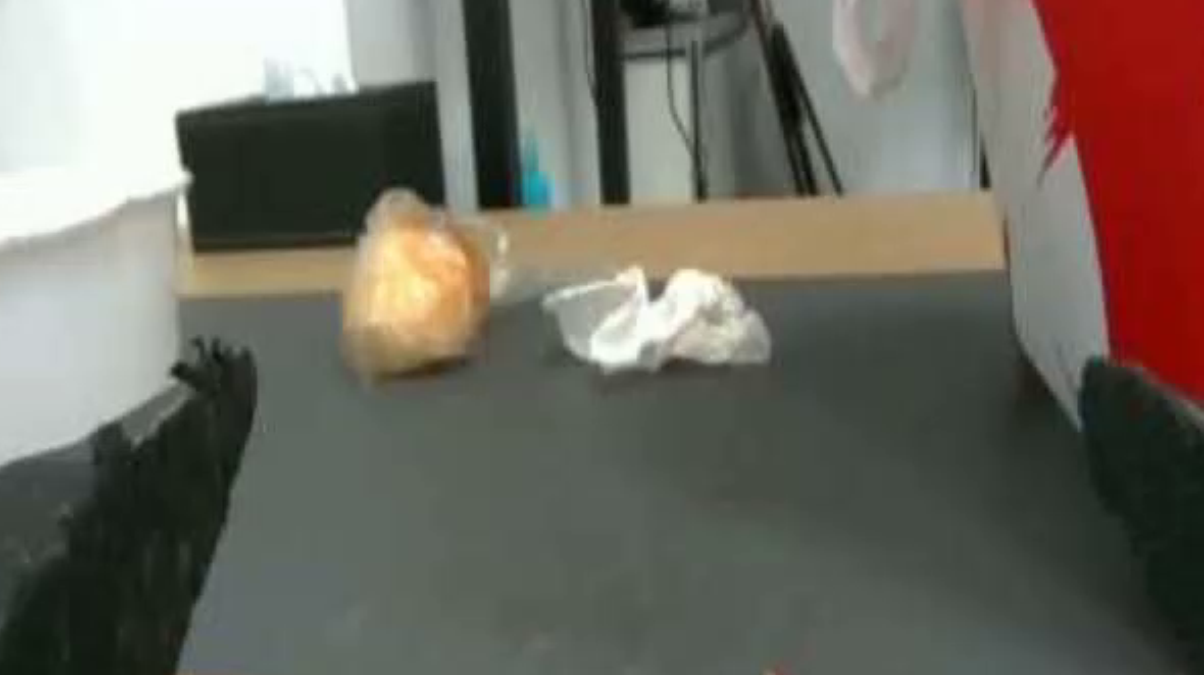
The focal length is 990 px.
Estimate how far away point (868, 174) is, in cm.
289.3
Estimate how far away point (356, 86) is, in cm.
90.7
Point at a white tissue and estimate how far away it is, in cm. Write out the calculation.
Position in the image: (619, 329)
Opposite edges: (556, 319), (762, 319)
Size in the image = 762 − 556 = 206 px
Actual size ≈ 10.8 cm
Distance = focal length × actual size / size in the image = 990 × 10.8 / 206 = 51.9 cm
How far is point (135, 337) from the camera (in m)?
0.44
